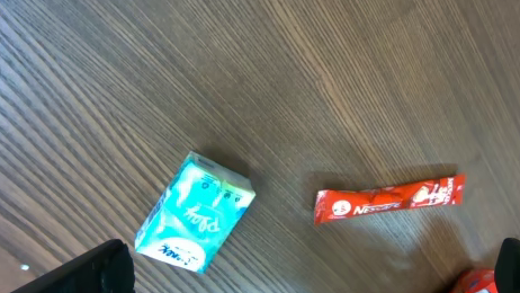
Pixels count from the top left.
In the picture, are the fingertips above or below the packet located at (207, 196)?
In the picture, the fingertips are below the packet located at (207, 196).
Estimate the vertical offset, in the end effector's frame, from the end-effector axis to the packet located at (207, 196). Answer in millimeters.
The gripper should go 75 mm down.
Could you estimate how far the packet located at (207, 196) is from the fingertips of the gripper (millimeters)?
Around 165 mm, I'd say.
